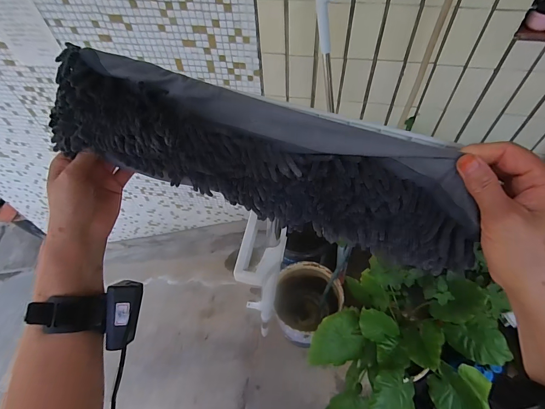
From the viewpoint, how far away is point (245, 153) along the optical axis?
0.948ft

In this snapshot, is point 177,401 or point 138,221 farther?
point 138,221

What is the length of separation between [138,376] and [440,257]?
5.753 feet

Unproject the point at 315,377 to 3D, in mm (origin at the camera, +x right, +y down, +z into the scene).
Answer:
(187, 746, 1354)

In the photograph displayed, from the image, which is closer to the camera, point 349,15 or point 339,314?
point 349,15

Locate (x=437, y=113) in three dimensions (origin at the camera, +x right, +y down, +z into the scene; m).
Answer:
(0.523, -0.290, 0.982)

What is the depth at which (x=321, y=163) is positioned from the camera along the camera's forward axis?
29.1cm

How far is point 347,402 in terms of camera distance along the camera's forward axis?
3.293 feet

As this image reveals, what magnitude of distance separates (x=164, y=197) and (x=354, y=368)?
1241 mm

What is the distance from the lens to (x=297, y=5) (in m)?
0.827

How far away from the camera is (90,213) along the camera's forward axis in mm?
355

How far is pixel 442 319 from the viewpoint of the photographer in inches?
40.60

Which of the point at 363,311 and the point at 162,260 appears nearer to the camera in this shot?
the point at 363,311

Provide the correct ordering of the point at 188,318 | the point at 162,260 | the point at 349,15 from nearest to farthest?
the point at 349,15
the point at 188,318
the point at 162,260

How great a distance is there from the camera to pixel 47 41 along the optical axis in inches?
41.14

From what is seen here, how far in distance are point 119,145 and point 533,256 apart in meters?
0.366

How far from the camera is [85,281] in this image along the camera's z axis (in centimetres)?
34.6

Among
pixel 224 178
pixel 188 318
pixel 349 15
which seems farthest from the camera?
pixel 188 318

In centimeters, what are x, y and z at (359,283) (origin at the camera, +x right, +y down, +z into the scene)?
(32.1, 29.2, 115.8)

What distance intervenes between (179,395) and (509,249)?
159.4 cm

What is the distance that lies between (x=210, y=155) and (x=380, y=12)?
0.758 meters

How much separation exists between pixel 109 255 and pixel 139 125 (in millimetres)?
2102

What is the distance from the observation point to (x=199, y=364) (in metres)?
1.485
